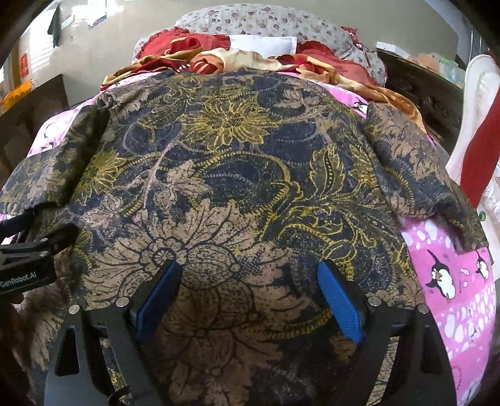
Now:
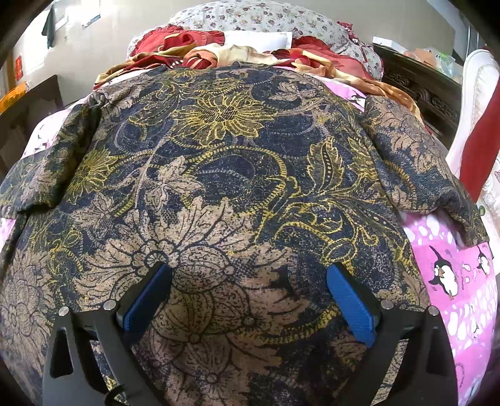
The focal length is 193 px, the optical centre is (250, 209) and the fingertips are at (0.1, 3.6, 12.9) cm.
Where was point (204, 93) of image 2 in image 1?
[211, 99]
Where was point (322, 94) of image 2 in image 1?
[326, 102]
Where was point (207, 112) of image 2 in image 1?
[214, 118]
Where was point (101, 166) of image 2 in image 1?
[110, 167]
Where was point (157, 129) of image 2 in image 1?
[165, 132]
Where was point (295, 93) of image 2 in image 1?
[299, 101]
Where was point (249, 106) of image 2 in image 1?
[255, 113]
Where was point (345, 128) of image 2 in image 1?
[347, 135]
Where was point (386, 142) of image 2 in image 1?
[386, 149]
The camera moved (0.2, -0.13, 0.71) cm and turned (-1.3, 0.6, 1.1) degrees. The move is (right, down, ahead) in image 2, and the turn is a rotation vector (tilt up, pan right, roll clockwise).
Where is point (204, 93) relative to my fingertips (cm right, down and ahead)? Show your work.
In image 1: (211, 99)
Lens distortion: too large to triangulate
Depth by eye ≈ 18.7 cm
Right of the camera ≈ -5.3 cm
Down from the camera ≈ -13.2 cm
From the fingertips = (right, down, depth) - fingertips = (-5.3, -13.2, 18.7) - (0.1, 3.6, 12.9) = (-5.4, -16.8, 5.8) cm
Between the fingers? no
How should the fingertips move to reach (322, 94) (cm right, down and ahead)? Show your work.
In image 1: (326, 102)
Lens distortion: too large to triangulate
Depth by eye ≈ 18.5 cm
Right of the camera ≈ 8.5 cm
Down from the camera ≈ -13.5 cm
From the fingertips = (right, down, depth) - fingertips = (8.5, -13.5, 18.5) - (0.1, 3.6, 12.9) = (8.4, -17.1, 5.6) cm
Between the fingers? no
